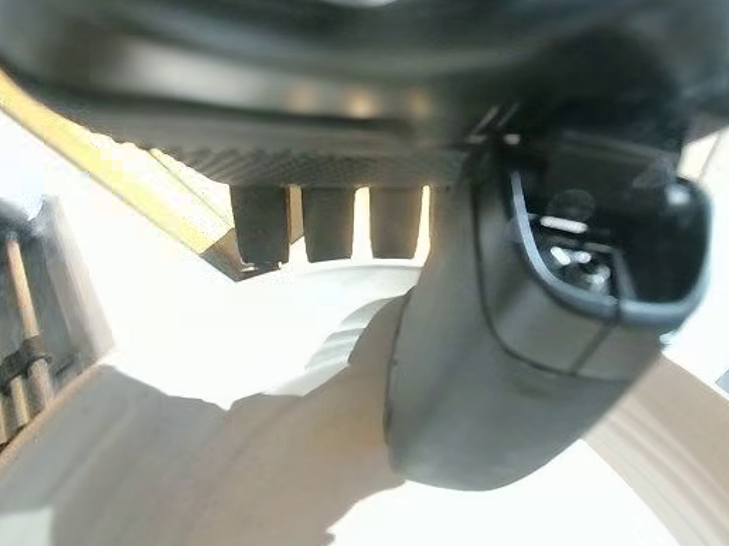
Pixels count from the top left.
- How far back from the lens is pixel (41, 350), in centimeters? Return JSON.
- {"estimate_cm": 32.1}
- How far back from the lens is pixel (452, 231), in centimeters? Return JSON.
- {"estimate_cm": 6.1}
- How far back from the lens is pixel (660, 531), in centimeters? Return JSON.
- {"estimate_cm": 11.1}
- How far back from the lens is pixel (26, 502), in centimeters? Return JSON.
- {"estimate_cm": 7.0}
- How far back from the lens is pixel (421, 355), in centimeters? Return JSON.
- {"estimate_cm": 7.3}
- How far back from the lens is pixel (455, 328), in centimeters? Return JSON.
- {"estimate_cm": 6.0}
